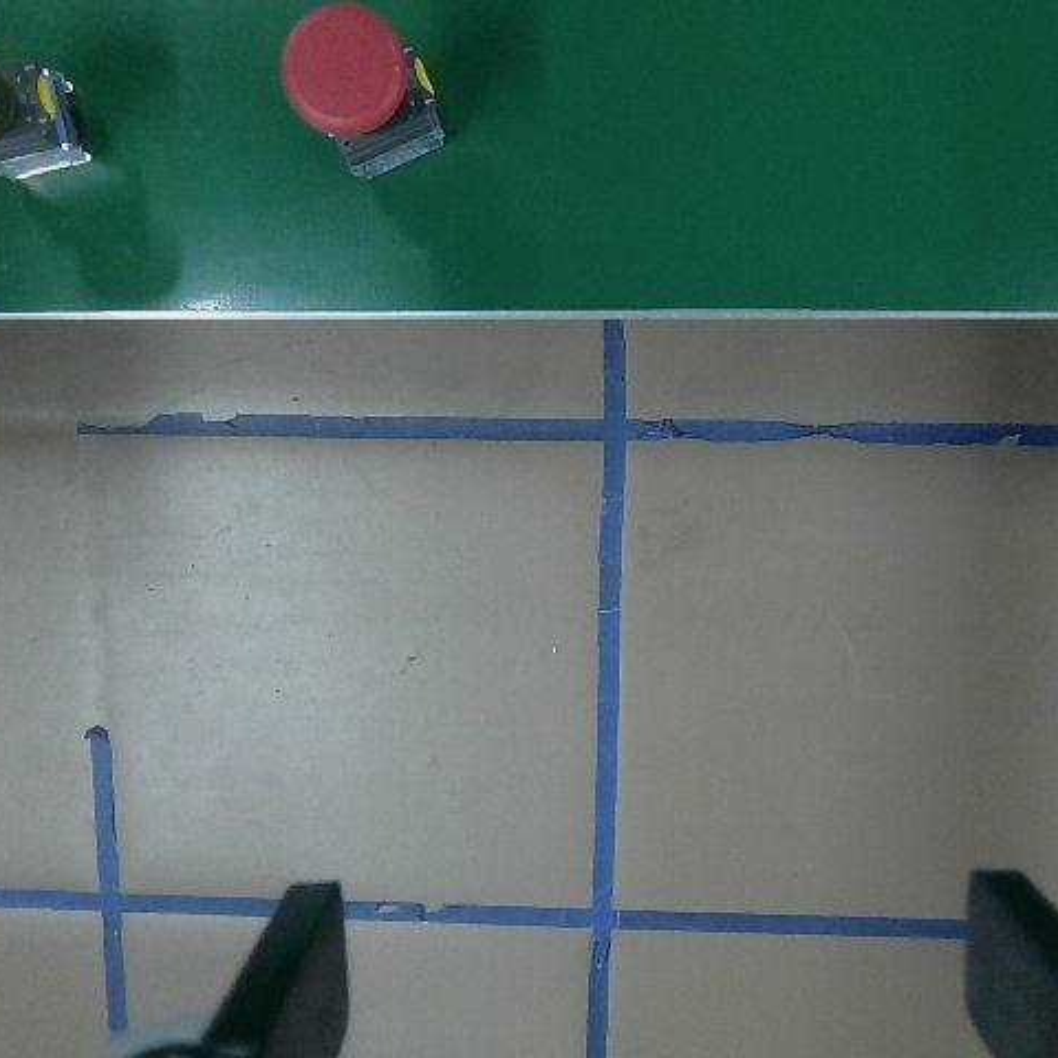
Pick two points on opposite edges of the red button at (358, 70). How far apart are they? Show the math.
True size ≈ 3.9 cm
Endpoints: (283, 70), (406, 70)
Apparent size = 406 - 283 = 123 px
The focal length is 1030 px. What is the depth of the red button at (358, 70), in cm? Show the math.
Depth = focal length × true size / apparent size = 1030 × 3.9 / 123 = 32.7 cm
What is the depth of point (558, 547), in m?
0.477
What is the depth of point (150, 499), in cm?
48.1
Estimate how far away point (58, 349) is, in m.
0.471
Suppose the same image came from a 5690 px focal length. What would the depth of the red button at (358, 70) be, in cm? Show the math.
Depth = focal length × true size / apparent size = 5690 × 3.9 / 123 = 180.4 cm
